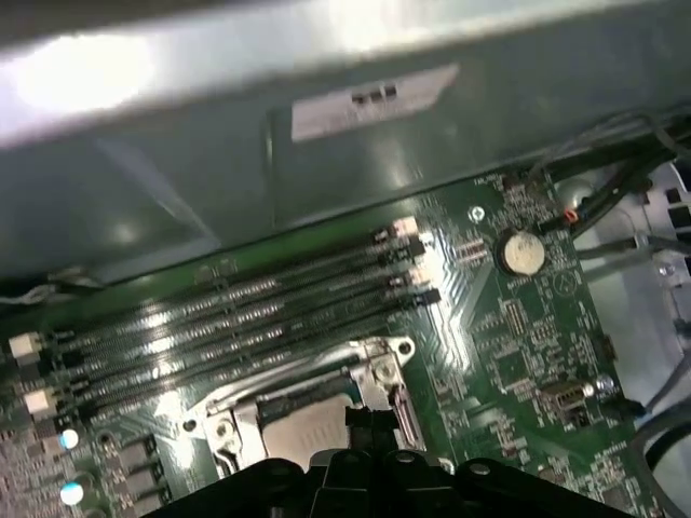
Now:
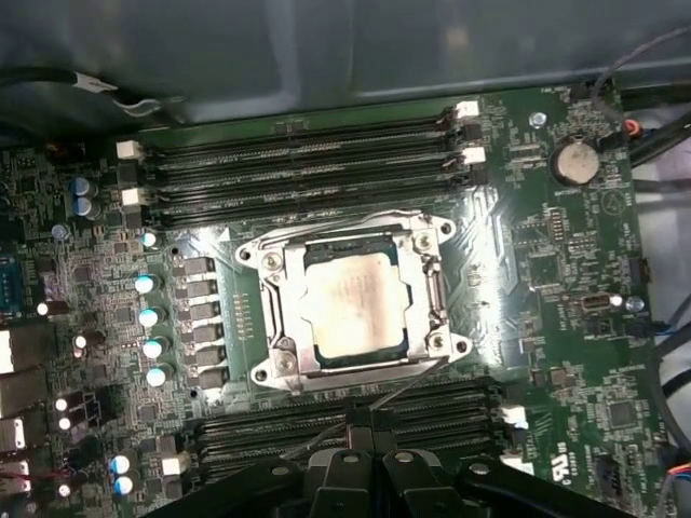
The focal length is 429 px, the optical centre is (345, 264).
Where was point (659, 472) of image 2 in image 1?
out of view
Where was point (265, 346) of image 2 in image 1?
out of view
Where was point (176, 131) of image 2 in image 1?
[84, 300]
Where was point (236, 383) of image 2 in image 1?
out of view
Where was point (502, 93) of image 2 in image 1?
[435, 192]
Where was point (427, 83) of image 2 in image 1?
[357, 202]
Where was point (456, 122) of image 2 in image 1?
[396, 238]
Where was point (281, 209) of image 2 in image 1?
[222, 365]
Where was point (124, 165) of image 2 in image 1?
[23, 364]
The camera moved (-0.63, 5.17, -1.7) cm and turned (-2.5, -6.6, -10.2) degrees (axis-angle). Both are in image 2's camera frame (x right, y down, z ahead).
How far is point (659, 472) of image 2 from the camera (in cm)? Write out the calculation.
Same point in image 1: out of view, so can't triangulate
Estimated depth ~ 20.7 cm
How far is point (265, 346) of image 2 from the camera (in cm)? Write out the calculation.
Same point in image 1: out of view, so can't triangulate
Estimated depth ~ 19.9 cm
